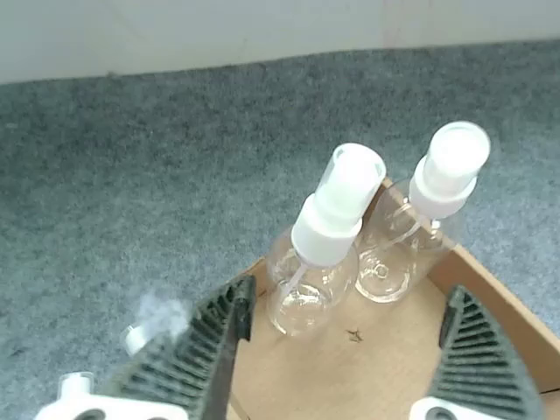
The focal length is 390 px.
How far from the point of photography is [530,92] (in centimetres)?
34.0

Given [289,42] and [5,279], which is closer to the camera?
[5,279]

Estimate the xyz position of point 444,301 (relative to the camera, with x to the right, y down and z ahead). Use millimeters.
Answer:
(98, 58, 253)

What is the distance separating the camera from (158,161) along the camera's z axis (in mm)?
295

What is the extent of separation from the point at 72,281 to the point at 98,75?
0.576 ft

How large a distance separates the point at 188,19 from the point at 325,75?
0.117m

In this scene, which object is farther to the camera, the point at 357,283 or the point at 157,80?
the point at 157,80

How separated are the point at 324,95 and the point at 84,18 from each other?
7.36 inches

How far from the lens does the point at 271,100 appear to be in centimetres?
32.4

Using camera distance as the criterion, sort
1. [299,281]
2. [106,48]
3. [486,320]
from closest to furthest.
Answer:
[486,320]
[299,281]
[106,48]

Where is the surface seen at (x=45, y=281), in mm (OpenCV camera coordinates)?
(-156, 45, 252)

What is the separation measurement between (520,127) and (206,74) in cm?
26.3

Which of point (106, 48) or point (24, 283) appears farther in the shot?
point (106, 48)

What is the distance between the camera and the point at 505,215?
28.6 centimetres

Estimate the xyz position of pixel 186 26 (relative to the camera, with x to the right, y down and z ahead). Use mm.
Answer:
(-79, -141, 304)

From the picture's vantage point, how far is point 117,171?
11.42 inches

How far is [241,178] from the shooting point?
0.291m

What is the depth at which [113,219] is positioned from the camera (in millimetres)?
273

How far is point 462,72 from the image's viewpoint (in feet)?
1.138

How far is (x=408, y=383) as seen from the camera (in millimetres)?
231

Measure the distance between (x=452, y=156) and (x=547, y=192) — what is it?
0.211 meters

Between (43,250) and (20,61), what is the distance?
0.156m

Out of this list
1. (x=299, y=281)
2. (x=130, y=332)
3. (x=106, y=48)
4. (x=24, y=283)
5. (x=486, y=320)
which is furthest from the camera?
(x=106, y=48)
